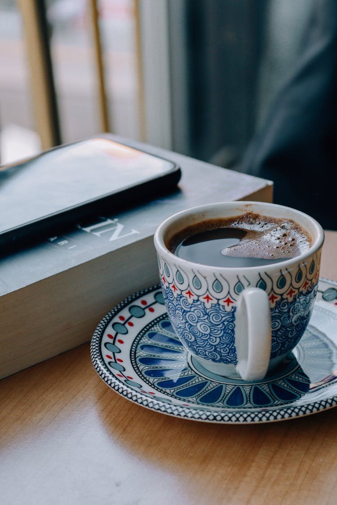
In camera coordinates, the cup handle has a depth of 29.9 cm.
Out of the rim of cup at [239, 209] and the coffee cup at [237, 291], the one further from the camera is the rim of cup.
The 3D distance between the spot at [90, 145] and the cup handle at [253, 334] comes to 20.7 cm.
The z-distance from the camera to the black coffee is 34.6 cm.
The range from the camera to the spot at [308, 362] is 33.9 cm.
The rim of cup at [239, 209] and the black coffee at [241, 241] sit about 2.0 cm from each other.
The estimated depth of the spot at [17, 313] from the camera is 34.5 cm.
